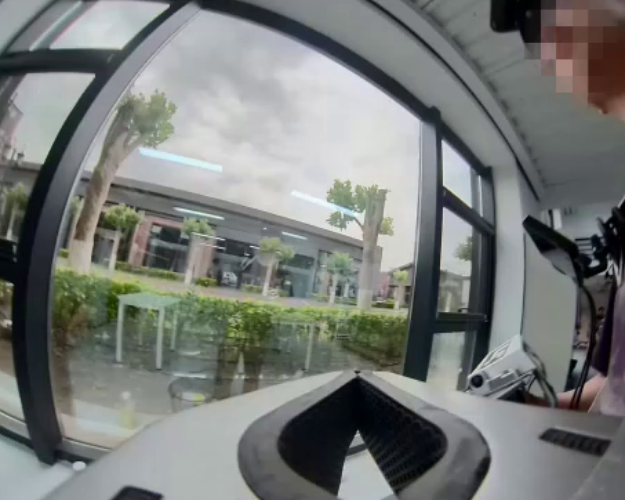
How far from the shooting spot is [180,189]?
2.434 feet

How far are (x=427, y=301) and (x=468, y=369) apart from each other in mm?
835

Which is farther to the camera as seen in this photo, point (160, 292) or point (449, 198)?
point (449, 198)

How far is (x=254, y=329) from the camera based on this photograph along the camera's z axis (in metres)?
0.805

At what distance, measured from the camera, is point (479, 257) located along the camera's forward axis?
1300 mm

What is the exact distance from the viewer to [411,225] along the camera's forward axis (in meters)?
1.107

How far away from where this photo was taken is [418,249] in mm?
1060

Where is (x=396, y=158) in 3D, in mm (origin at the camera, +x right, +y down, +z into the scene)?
(471, -549, 1112)

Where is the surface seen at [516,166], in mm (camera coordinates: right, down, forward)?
(1837, -855, 1329)

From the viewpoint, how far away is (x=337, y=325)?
3.014ft

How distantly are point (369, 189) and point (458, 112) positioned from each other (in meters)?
1.058

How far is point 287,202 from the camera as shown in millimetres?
878

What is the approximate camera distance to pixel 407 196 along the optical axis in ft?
3.660

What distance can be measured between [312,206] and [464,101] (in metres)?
1.359

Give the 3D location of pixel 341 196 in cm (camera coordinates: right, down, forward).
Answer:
(13.1, -25.2, 96.8)

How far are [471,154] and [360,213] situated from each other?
4.624ft

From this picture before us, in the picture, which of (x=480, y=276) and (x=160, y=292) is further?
(x=480, y=276)

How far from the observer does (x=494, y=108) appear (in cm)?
106.7

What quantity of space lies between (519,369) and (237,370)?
35.75 inches

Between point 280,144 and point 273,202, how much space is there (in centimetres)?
26.7

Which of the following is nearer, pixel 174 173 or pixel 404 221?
pixel 174 173
